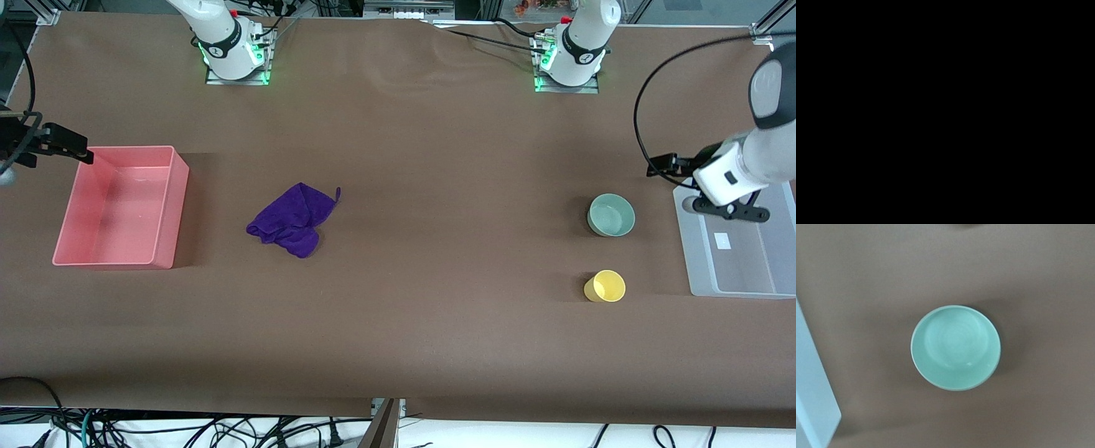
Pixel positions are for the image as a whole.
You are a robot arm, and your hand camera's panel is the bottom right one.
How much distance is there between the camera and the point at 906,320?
429 mm

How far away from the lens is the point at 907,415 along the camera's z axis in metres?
0.480

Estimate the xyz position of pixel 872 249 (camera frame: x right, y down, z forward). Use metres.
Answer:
(-0.092, -0.110, 0.400)

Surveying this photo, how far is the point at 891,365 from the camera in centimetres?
45.3

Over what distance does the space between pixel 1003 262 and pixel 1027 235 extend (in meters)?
0.045

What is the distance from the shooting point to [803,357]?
1.352 ft

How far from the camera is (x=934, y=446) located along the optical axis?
49.8 cm

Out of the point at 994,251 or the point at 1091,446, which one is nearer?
the point at 994,251

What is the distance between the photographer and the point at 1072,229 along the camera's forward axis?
37.7 cm

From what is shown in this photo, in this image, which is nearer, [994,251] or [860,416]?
[994,251]

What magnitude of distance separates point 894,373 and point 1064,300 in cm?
27.3

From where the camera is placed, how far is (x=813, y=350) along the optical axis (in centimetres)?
44.0

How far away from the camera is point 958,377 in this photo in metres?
0.440

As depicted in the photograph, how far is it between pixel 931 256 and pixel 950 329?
10.2 cm

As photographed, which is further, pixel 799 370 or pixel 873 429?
pixel 873 429

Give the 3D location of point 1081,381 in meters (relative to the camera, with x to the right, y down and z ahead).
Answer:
(0.218, 0.072, 0.444)

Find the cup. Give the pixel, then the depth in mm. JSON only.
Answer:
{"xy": [955, 348], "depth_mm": 437}

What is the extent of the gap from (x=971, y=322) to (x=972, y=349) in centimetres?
4.2
